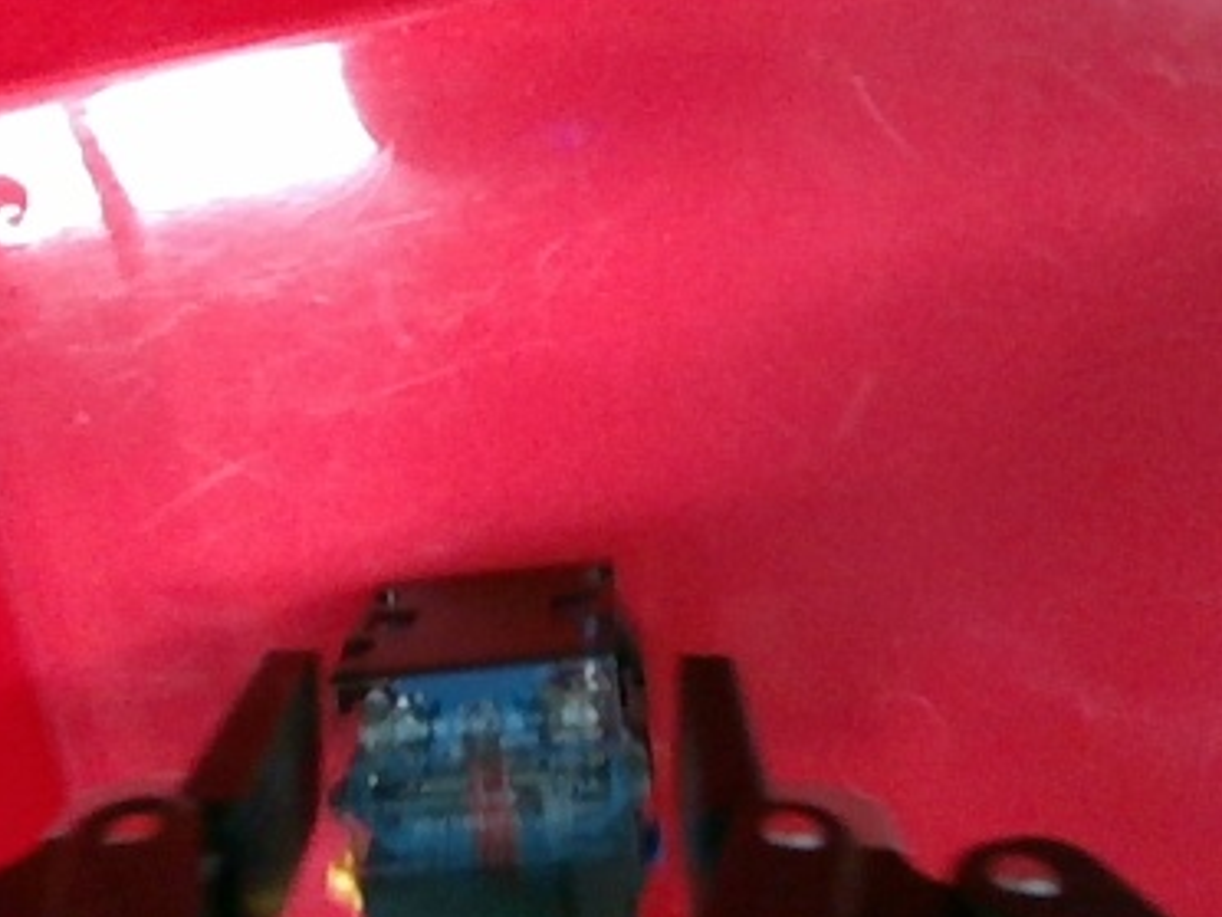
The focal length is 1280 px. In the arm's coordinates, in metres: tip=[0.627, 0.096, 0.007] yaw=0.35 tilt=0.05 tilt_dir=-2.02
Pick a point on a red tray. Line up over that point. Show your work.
Red tray: pixel (927, 139)
Going straight down, the gripper lands at: (495, 775)
Error right in the image ≈ 0.056 m
Error up in the image ≈ 0.080 m
Image right, in the arm's axes = (cos(yaw), sin(yaw)) = (cos(0.35), sin(0.35)) = (0.939, 0.343)
Image up, in the arm's axes = (-sin(yaw), cos(yaw)) = (-0.343, 0.939)
Move = error right * image right + error up * image up = 0.056 * (0.939, 0.343) + 0.080 * (-0.343, 0.939) = (0.025, 0.094) m
Goal = tip + move = (0.627, 0.096) + (0.025, 0.094) = (0.652, 0.190) m
Length of the move = sqrt(0.025^2 + 0.094^2) = 0.097 m
Lined up to begin with (within 0.02 m)? 0.097 >= 0.02, so no
